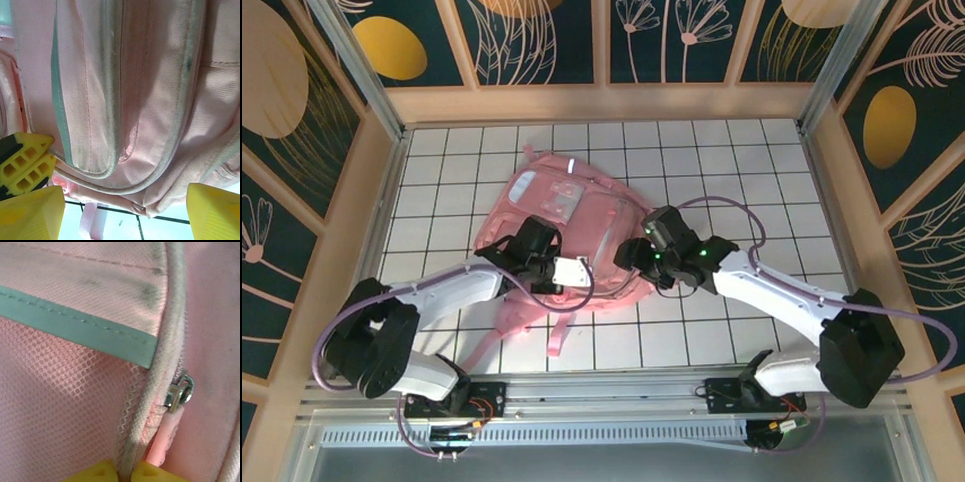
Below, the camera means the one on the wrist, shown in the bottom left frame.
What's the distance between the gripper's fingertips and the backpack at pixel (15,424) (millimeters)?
About 48mm.

